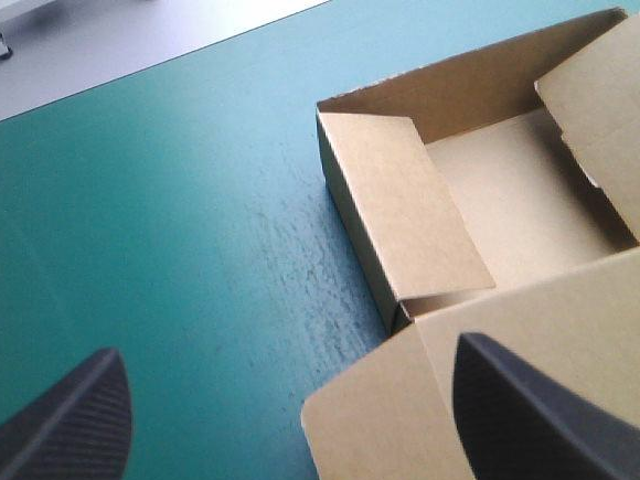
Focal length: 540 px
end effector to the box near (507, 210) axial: 380 millimetres.
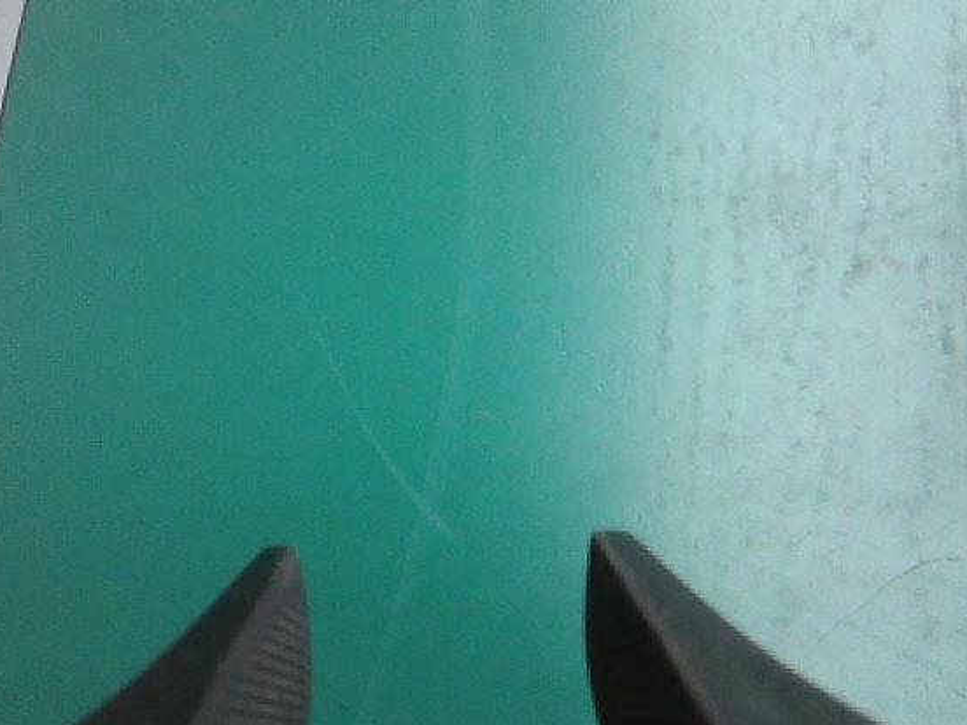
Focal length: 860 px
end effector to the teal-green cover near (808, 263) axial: 167 millimetres.
